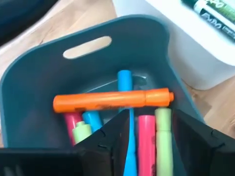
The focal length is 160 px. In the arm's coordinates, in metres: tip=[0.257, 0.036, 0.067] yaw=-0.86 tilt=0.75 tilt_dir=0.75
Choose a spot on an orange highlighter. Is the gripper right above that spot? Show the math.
Orange highlighter: pixel (112, 99)
Where the gripper would land: (149, 130)
Gap right in the picture: about -0.036 m
Gap up in the picture: about 0.027 m
Picture right, in the arm's axes = (cos(yaw), sin(yaw)) = (cos(-0.86), sin(-0.86)) = (0.652, -0.758)
Picture up, in the arm's axes = (-sin(yaw), cos(yaw)) = (0.758, 0.652)
Move = gap right * picture right + gap up * picture up = -0.036 * (0.652, -0.758) + 0.027 * (0.758, 0.652) = (-0.003, 0.045) m
Goal = tip + move = (0.257, 0.036) + (-0.003, 0.045) = (0.254, 0.081) m
Distance to move = sqrt((-0.003)^2 + 0.045^2) = 0.045 m
Lined up (within 0.02 m)? 0.045 >= 0.02, so no
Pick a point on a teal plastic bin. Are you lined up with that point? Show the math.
Teal plastic bin: pixel (24, 88)
Where the gripper would land: (149, 130)
Gap right in the picture: about -0.104 m
Gap up in the picture: about 0.028 m
Picture right, in the arm's axes = (cos(yaw), sin(yaw)) = (cos(-0.86), sin(-0.86)) = (0.652, -0.758)
Picture up, in the arm's axes = (-sin(yaw), cos(yaw)) = (0.758, 0.652)
Move = gap right * picture right + gap up * picture up = -0.104 * (0.652, -0.758) + 0.028 * (0.758, 0.652) = (-0.047, 0.097) m
Goal = tip + move = (0.257, 0.036) + (-0.047, 0.097) = (0.210, 0.133) m
Distance to move = sqrt((-0.047)^2 + 0.097^2) = 0.108 m
Lined up (within 0.02 m)? 0.108 >= 0.02, so no
